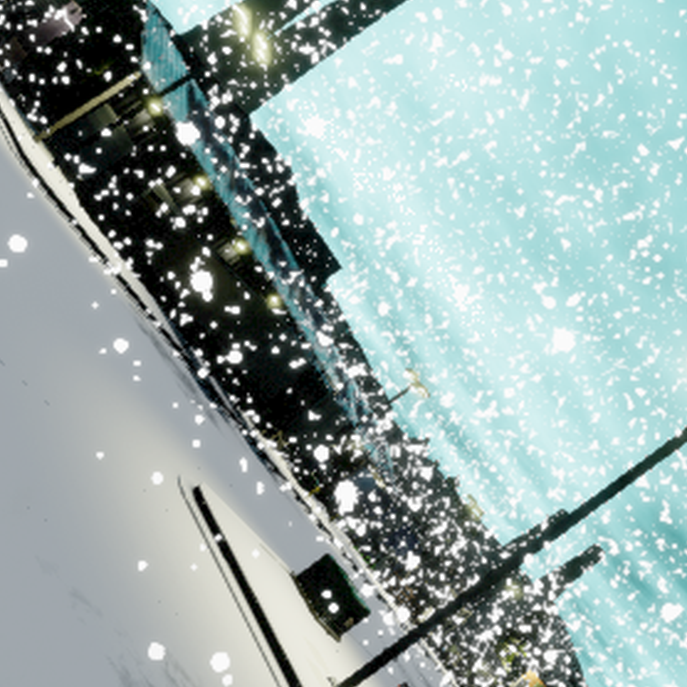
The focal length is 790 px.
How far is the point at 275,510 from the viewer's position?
2881 centimetres

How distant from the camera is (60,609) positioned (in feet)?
22.4

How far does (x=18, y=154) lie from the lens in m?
27.3

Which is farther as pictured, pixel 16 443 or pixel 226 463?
pixel 226 463

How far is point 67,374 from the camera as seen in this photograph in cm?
1299

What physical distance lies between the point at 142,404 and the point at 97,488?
747 cm

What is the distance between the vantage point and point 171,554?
448 inches

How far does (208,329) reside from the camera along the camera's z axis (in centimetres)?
3531

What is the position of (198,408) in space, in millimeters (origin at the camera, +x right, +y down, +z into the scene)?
(-5016, 2395, 27521)

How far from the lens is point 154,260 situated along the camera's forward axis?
1576 inches

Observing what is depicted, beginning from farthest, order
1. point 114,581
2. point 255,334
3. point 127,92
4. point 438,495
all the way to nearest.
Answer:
point 438,495, point 127,92, point 255,334, point 114,581

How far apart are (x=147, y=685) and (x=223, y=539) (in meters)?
7.12

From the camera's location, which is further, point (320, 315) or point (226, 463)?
point (320, 315)

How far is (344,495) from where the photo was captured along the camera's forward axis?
5.83 metres

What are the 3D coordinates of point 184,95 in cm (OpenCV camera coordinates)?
(-767, -1178, 3946)

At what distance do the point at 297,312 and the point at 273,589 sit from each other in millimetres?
32718

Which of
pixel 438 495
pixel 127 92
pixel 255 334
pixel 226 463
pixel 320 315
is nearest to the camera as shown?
pixel 226 463

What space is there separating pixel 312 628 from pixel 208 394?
1950 centimetres

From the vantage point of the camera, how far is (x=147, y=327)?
96.9 feet

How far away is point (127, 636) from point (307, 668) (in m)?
6.53

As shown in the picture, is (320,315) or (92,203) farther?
(320,315)

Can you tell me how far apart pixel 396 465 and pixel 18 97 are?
48275mm

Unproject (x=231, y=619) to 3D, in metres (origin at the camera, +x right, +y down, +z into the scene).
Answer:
(-1.75, 4.33, 12.06)
